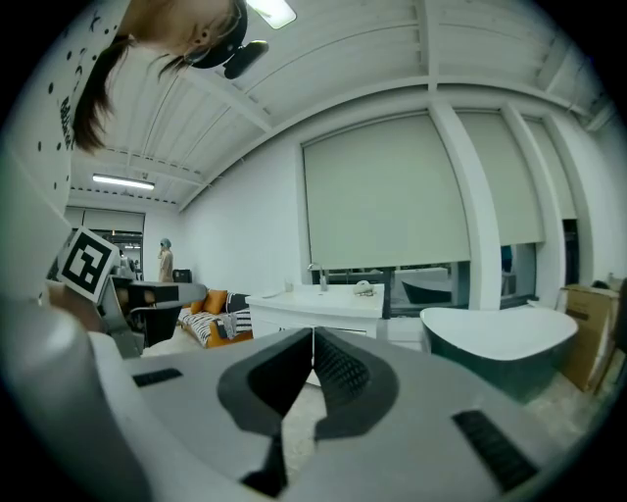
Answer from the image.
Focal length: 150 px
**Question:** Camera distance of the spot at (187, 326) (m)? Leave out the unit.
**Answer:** 1.51

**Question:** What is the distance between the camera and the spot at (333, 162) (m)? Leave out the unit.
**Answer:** 1.48

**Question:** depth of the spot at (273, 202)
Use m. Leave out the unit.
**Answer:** 1.62

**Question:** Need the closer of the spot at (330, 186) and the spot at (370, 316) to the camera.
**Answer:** spot at (370, 316)

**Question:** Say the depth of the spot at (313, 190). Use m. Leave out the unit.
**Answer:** 1.59

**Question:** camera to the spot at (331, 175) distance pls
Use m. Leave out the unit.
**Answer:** 1.49

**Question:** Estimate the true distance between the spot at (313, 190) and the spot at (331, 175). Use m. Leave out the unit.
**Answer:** 0.26

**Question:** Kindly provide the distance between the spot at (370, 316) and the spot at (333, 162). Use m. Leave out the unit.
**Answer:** 1.54

